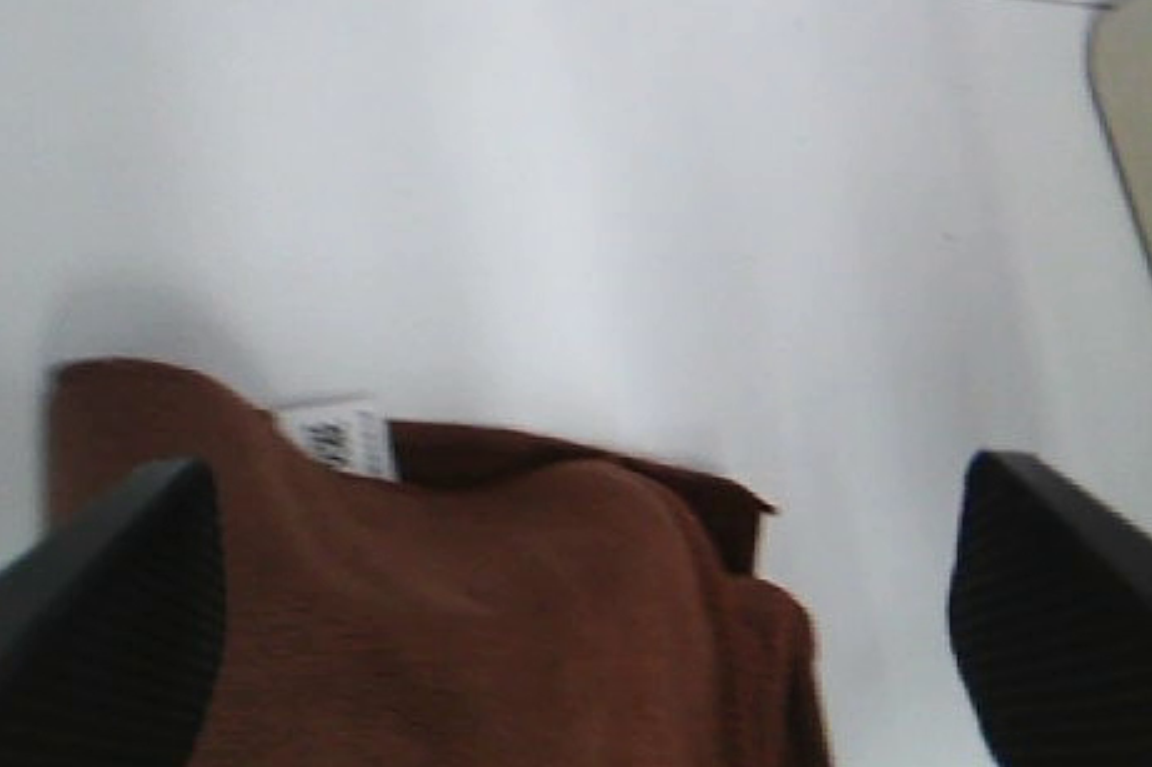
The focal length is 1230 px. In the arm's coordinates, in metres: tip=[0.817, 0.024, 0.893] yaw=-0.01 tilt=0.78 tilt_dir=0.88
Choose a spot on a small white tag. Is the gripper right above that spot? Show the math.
Small white tag: at (338, 438)
Going straight down, the gripper lands at: (160, 511)
Offset right in the image ≈ 0.035 m
Offset up in the image ≈ 0.015 m
Image right, in the arm's axes = (cos(yaw), sin(yaw)) = (cos(-0.01), sin(-0.01)) = (1.000, -0.010)
Image up, in the arm's axes = (-sin(yaw), cos(yaw)) = (0.010, 1.000)
Move = offset right × image right + offset up × image up = 0.035 × (1.000, -0.010) + 0.015 × (0.010, 1.000) = (0.035, 0.015) m
Target = tip + move = (0.817, 0.024) + (0.035, 0.015) = (0.852, 0.039) m
Distance to move = √(0.035² + 0.015²) = 0.038 m
Lined up (within 0.02 m)? 0.038 ≥ 0.02, so no
